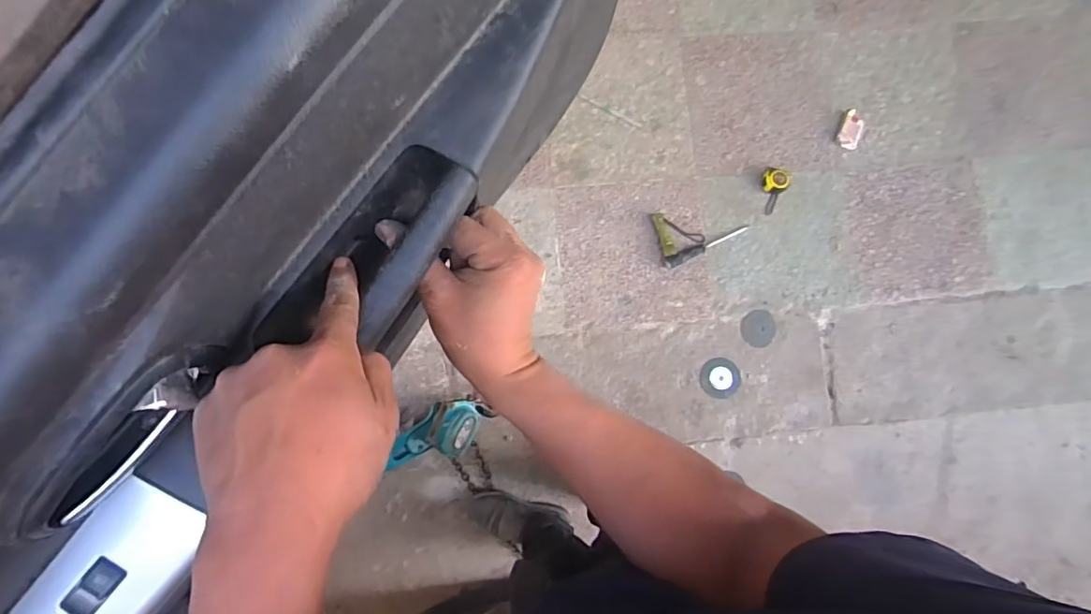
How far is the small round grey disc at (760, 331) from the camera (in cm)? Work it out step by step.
Endpoints: (758, 309), (758, 348)
True span ≈ 10.2 cm
Span in the image = 348 − 309 = 39 px
Focal length ≈ 560 px
Depth = focal length × true span / span in the image = 560 × 10.2 / 39 = 146.5 cm
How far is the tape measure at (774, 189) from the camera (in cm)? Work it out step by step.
Endpoints: (770, 167), (770, 214)
True span ≈ 12.4 cm
Span in the image = 214 − 167 = 47 px
Depth = focal length × true span / span in the image = 560 × 12.4 / 47 = 147.7 cm
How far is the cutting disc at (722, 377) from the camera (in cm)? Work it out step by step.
Endpoints: (699, 377), (740, 377)
True span ≈ 10.9 cm
Span in the image = 740 − 699 = 41 px
Depth = focal length × true span / span in the image = 560 × 10.9 / 41 = 148.9 cm
